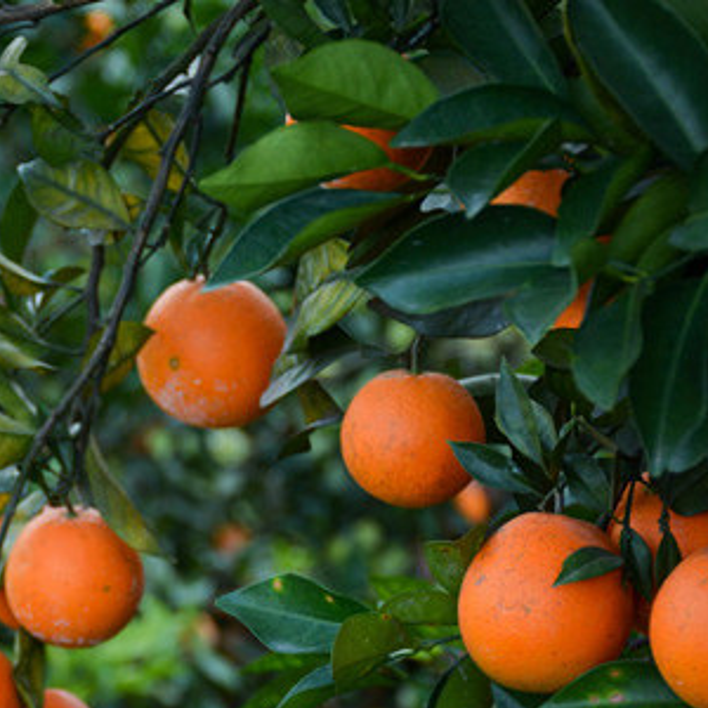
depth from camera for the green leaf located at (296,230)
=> 80.6 cm or so.
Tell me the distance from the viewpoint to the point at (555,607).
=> 83.9 cm or so.
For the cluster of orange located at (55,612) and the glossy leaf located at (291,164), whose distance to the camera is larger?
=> It would be the cluster of orange.
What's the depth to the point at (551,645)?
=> Approximately 84.0 cm.
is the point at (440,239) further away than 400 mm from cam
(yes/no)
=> Yes
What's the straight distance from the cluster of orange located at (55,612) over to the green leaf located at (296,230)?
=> That's roughly 33.1 cm.
